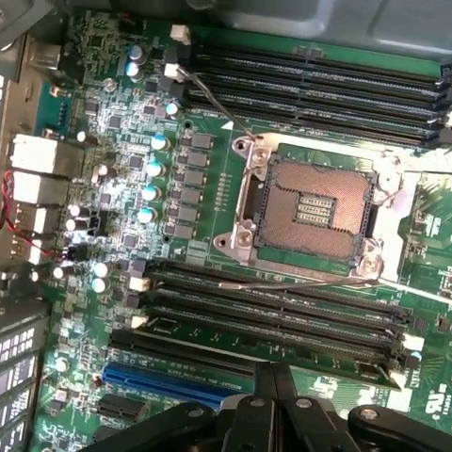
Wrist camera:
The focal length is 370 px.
### Tell me the width of the bare square processor socket in the real world. In m, please. No need to be exact. Answer in JSON.
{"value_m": 0.06}

### distance camera the bare square processor socket
In m, please. No need to be exact. Answer in JSON.
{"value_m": 0.21}

